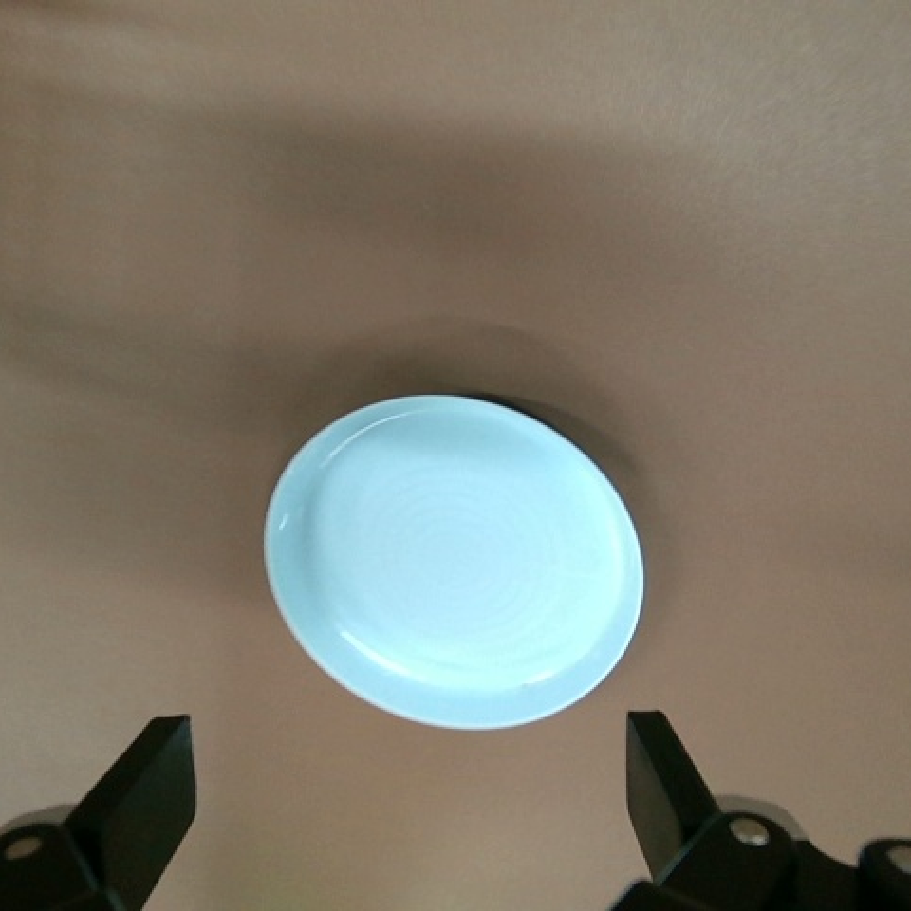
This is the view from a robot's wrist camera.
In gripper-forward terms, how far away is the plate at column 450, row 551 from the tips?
approx. 7.8in
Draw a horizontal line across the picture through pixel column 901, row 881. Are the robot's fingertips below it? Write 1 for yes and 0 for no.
0
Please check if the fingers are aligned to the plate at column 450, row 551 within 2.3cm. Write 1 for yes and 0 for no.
1
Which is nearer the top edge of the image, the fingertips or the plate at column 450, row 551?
the plate at column 450, row 551
